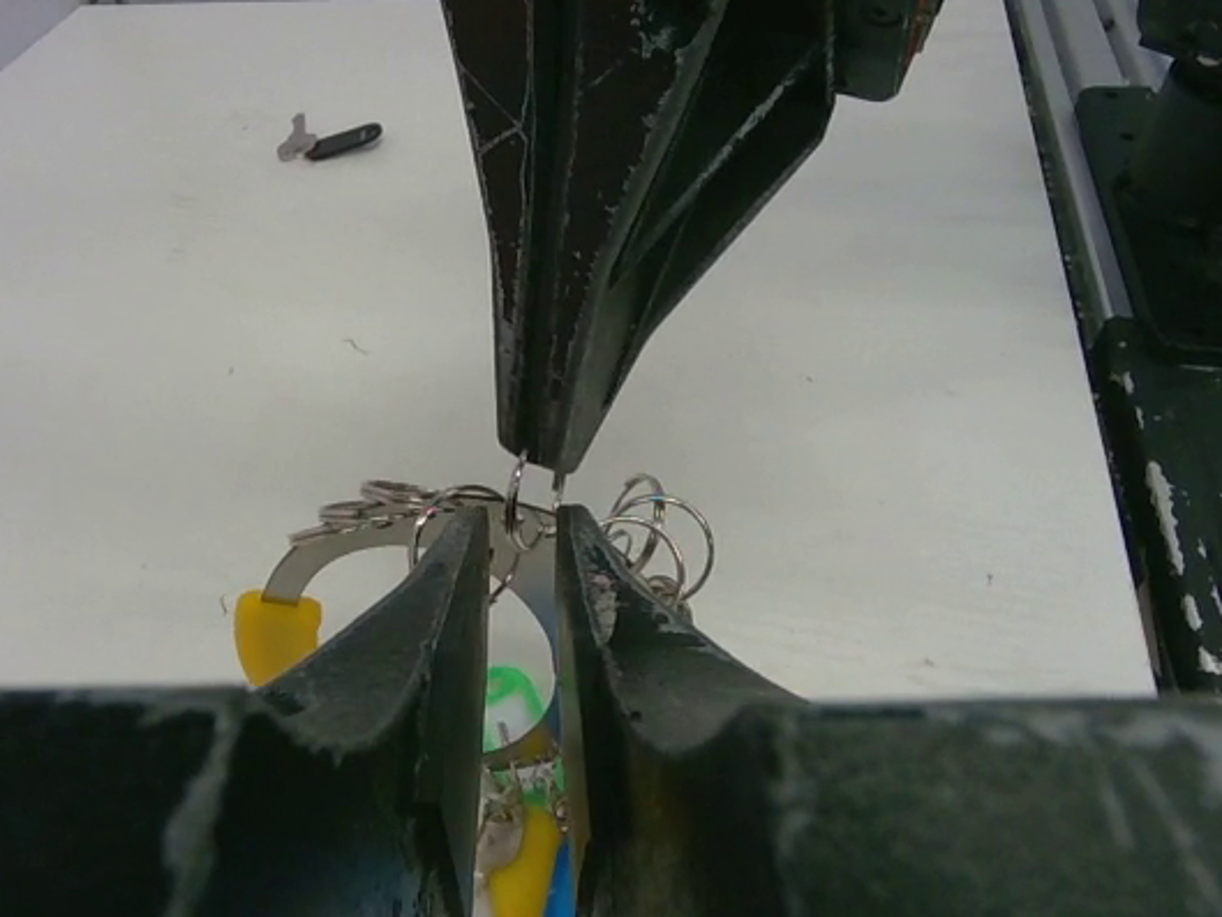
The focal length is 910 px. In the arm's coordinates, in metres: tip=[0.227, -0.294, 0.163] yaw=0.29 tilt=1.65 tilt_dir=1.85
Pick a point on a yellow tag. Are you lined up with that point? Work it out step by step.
Yellow tag: at (516, 888)
Where the gripper would land if it went straight down: (609, 839)
Error right in the image ≈ -0.026 m
Error up in the image ≈ -0.013 m
Image right, in the arm's axes = (cos(yaw), sin(yaw)) = (cos(0.29), sin(0.29)) = (0.958, 0.286)
Image up, in the arm's axes = (-sin(yaw), cos(yaw)) = (-0.286, 0.958)
Move = error right * image right + error up * image up = -0.026 * (0.958, 0.286) + (-0.013) * (-0.286, 0.958) = (-0.021, -0.020) m
Goal = tip + move = (0.227, -0.294) + (-0.021, -0.020) = (0.206, -0.314) m
Length of the move = sqrt((-0.021)^2 + (-0.020)^2) = 0.029 m
Lined up (within 0.02 m)? 0.029 >= 0.02, so no
